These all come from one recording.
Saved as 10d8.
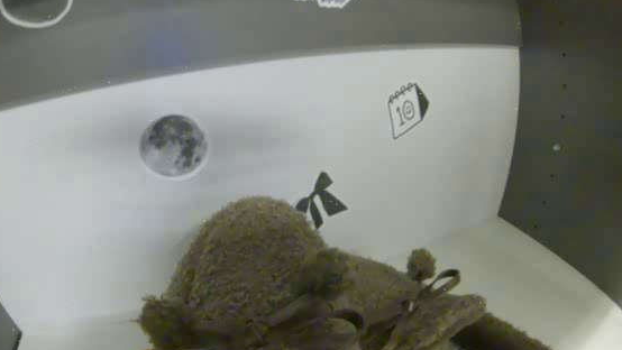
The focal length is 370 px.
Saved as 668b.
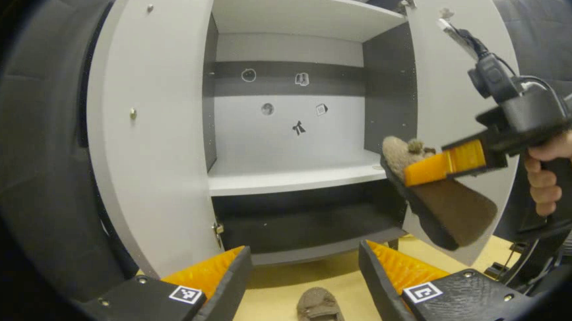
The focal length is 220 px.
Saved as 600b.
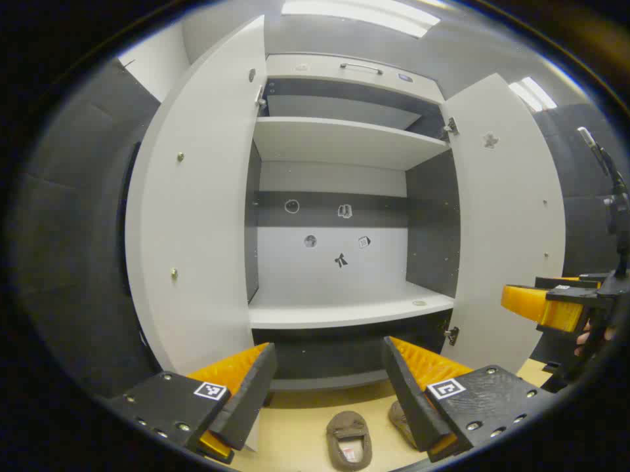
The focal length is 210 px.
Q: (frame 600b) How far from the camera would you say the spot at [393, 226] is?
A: The spot at [393, 226] sits about 57.4cm away.
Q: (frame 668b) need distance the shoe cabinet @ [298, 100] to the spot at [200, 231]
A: My estimate is 43.7cm.
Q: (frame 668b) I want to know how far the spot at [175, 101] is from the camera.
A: 20.5cm or so.
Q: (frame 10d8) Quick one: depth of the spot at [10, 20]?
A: Close to 12.8cm.
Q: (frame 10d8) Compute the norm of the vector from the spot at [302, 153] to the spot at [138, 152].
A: It's about 10.9cm.
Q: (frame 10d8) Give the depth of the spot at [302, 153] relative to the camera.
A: Roughly 24.5cm from the viewpoint.
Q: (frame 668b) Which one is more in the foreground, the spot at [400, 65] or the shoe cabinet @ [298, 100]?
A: It's the spot at [400, 65].
